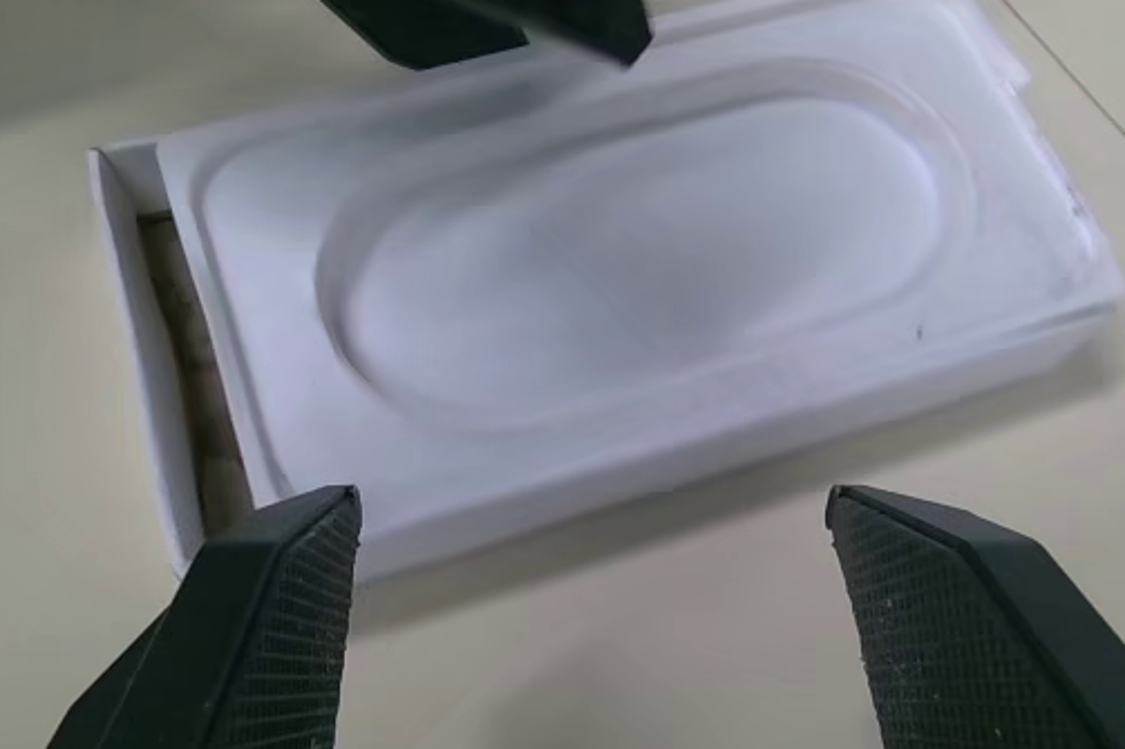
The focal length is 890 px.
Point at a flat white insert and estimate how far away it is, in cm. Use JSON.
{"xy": [640, 256], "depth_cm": 17.1}
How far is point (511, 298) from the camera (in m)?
0.166
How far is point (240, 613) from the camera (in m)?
0.067
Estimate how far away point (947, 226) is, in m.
0.174
